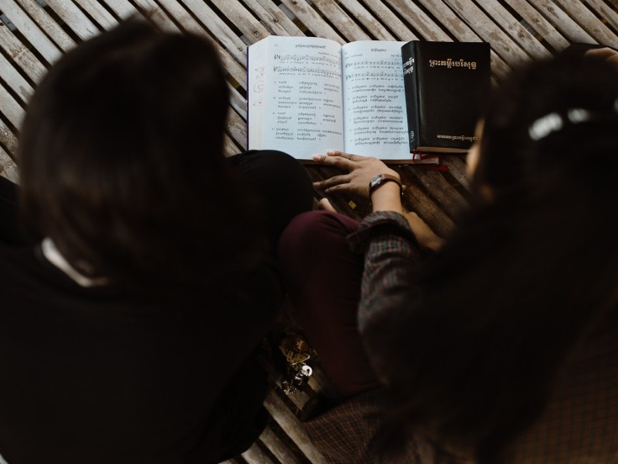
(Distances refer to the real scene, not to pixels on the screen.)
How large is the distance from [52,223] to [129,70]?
20 cm

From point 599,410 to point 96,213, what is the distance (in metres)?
0.68

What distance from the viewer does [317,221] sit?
112 cm

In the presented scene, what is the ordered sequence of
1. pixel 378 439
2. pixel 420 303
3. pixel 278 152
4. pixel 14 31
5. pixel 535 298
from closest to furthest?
1. pixel 535 298
2. pixel 420 303
3. pixel 378 439
4. pixel 278 152
5. pixel 14 31

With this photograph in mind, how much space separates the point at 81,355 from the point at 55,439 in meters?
0.15

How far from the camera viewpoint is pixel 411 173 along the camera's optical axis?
1435mm

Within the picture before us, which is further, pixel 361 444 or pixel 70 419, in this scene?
pixel 361 444

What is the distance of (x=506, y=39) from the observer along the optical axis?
5.02 ft

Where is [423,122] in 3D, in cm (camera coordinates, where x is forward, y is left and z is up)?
(134, -27, 25)

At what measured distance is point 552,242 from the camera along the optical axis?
0.61 m

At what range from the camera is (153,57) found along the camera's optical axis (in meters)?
0.69

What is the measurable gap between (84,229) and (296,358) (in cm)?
72

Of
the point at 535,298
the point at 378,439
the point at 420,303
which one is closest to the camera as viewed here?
the point at 535,298

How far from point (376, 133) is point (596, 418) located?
82 centimetres

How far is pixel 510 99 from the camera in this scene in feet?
2.36

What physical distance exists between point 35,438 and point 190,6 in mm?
1107

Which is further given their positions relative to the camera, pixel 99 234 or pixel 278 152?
pixel 278 152

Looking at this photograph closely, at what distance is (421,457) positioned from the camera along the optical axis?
86cm

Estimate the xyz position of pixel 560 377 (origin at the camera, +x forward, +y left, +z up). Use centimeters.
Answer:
(74, -32, -19)

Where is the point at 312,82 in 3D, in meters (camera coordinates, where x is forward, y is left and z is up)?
(1.40, -0.01, 0.36)

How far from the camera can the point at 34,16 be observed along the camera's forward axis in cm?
147

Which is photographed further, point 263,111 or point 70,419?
point 263,111

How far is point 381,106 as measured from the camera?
1.40 meters
